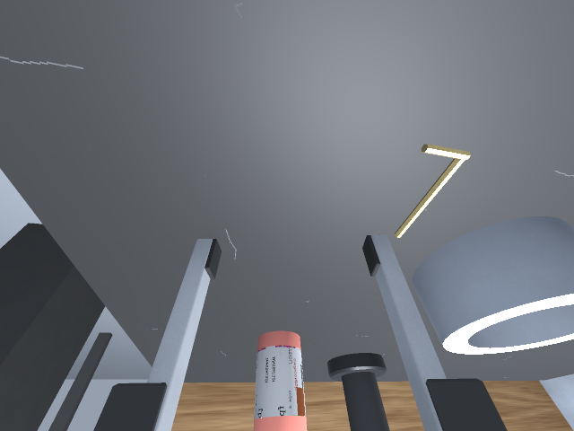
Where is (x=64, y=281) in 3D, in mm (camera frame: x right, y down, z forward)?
(-944, 279, 951)

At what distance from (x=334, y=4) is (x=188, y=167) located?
0.083 m

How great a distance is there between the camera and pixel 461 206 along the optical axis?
131 millimetres

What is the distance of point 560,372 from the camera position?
51.2 centimetres

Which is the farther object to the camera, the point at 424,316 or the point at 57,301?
the point at 57,301

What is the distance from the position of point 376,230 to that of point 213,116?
0.369ft

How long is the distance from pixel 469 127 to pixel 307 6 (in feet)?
0.273

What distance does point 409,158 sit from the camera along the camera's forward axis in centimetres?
10.7

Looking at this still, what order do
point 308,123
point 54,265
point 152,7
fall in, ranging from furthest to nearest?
point 54,265 → point 308,123 → point 152,7

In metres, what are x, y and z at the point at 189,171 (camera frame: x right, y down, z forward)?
(-0.046, -0.021, 0.107)

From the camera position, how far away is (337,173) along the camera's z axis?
112mm

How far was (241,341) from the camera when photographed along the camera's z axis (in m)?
0.279

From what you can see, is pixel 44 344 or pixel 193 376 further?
pixel 44 344

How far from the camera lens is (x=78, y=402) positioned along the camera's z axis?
176.5 centimetres

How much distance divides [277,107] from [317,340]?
28.8cm

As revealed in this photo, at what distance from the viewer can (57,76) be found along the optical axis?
0.079m

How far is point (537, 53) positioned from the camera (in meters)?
0.080

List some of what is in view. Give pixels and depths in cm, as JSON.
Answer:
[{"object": "bottle", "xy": [279, 383], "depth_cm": 22.3}, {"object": "hex key", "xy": [439, 182], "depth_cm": 11.5}]
